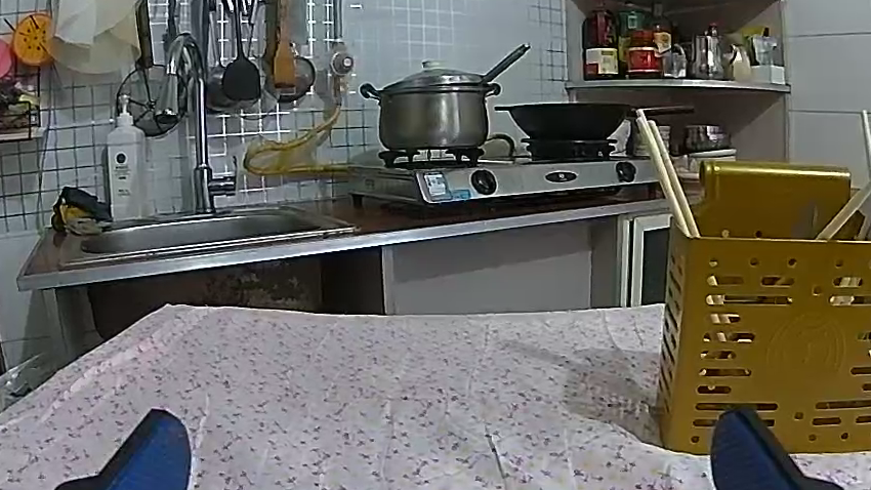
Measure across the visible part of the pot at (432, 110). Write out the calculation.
Physical span ≈ 17.6 cm
Opposite edges: (445, 68), (458, 149)
Span in pixels = √((458 − 445)² + (149 − 68)²) = 82 px
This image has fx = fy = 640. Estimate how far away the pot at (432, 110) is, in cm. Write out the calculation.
Distance = focal length × physical span / span in pixels = 640 × 17.6 / 82 = 137.4 cm
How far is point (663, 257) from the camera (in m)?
1.50
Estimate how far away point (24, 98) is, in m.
1.08
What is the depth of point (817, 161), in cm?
178.6
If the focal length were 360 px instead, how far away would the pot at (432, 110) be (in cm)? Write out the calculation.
Distance = focal length × physical span / span in pixels = 360 × 17.6 / 82 = 77.3 cm
